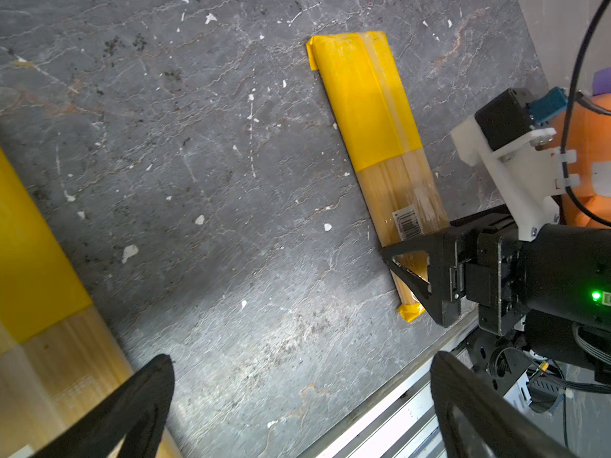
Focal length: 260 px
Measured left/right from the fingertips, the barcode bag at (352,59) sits 2.0 inches right.
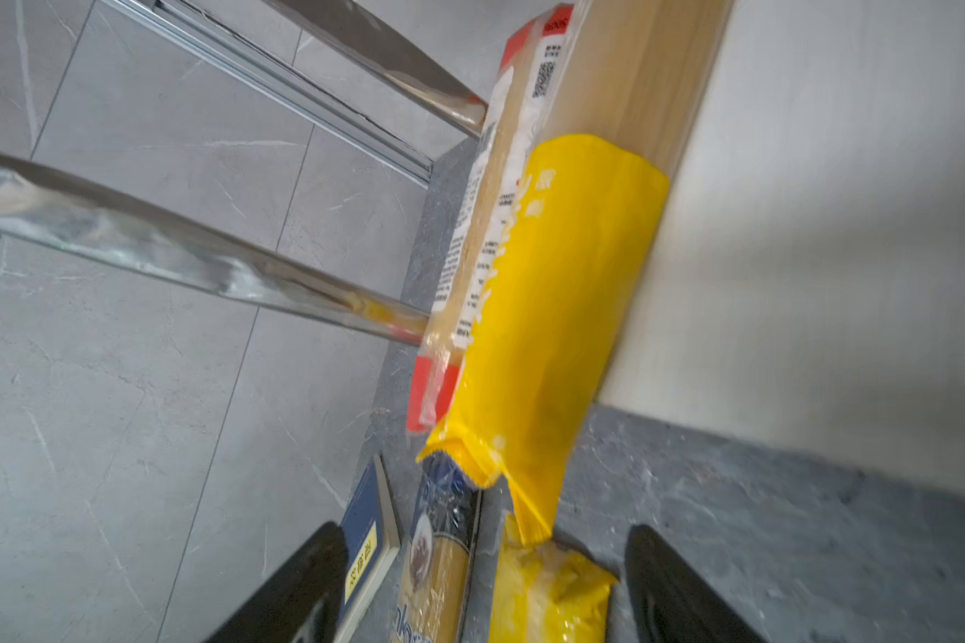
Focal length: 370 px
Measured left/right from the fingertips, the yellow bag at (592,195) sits 1.8 inches right.
